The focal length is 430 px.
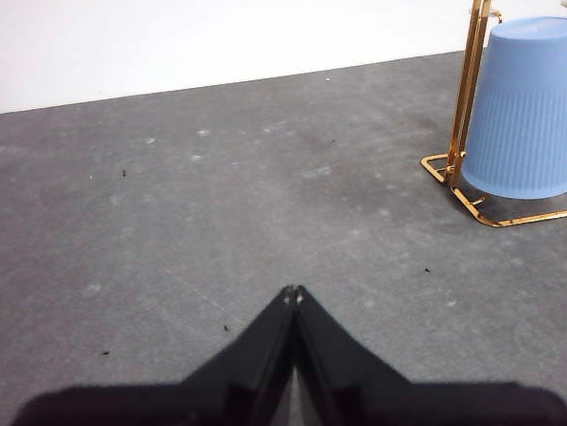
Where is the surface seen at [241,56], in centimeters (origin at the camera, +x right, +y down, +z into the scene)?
(-6.9, -25.3, 70.5)

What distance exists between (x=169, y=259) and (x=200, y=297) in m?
0.055

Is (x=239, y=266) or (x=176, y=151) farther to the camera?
(x=176, y=151)

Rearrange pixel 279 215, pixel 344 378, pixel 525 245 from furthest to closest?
pixel 279 215, pixel 525 245, pixel 344 378

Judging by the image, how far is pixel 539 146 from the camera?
29.0 cm

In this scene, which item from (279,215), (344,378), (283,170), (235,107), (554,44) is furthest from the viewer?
(235,107)

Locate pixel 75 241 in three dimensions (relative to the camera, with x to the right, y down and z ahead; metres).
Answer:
(-0.177, 0.024, 0.377)

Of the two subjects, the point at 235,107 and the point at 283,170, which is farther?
the point at 235,107

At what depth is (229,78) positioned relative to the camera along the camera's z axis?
0.719 metres

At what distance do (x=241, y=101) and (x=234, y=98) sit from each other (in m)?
0.021

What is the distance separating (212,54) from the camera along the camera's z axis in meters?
0.694

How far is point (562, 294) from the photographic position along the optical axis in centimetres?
28.3

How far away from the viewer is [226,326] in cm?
28.4

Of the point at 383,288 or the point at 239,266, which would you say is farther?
the point at 239,266

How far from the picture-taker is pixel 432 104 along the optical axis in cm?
57.6

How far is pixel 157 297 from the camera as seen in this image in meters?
0.312

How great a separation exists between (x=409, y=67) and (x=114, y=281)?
0.591m

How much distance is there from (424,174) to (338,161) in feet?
0.294

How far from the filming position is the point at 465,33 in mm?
767

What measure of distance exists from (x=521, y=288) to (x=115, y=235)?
320mm

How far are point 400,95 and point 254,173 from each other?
11.16 inches

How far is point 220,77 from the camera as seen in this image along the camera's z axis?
71.5 centimetres

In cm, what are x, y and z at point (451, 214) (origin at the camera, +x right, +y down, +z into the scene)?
(14.3, 0.1, 36.8)
